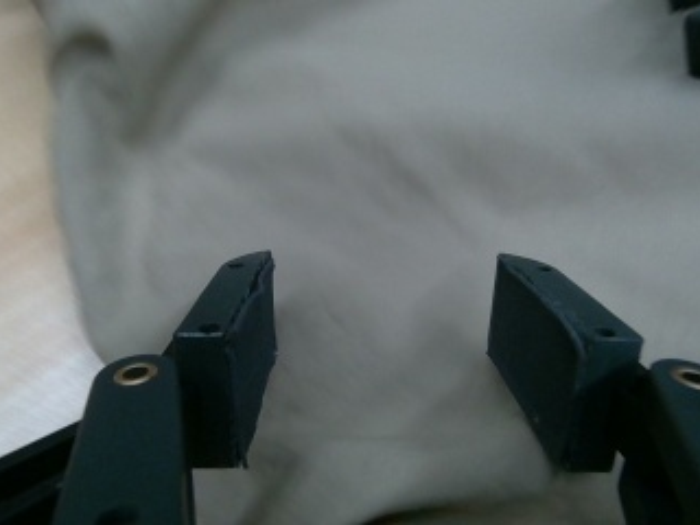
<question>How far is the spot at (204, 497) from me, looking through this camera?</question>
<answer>8.5 cm</answer>
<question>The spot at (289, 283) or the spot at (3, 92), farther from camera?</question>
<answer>the spot at (3, 92)</answer>
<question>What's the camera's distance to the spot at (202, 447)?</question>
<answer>7.4 cm</answer>
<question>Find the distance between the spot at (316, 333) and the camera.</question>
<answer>10.0 cm</answer>
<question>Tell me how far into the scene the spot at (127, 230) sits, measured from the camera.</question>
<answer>11.5 cm</answer>
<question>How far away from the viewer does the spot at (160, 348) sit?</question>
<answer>9.6 cm</answer>
